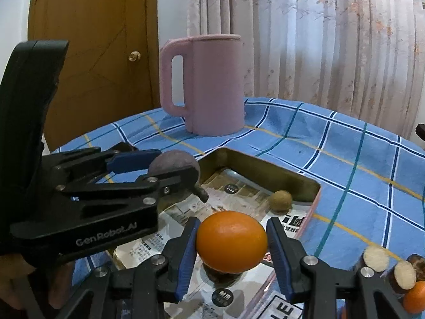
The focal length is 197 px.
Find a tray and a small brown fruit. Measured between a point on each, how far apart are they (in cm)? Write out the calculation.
Tray: pixel (307, 188), depth ≈ 21.6 cm
Small brown fruit: pixel (280, 201), depth ≈ 21.8 cm
Offset across the image ≈ 3.5 cm
Depth offset = 21.8 - 21.6 = 0.2 cm
Distance = sqrt(offset across the image^2 + depth offset^2) = sqrt(3.5^2 + 0.2^2) = 3.5 cm
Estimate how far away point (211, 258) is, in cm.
9.3
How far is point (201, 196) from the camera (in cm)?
16.9
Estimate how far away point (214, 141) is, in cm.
38.1
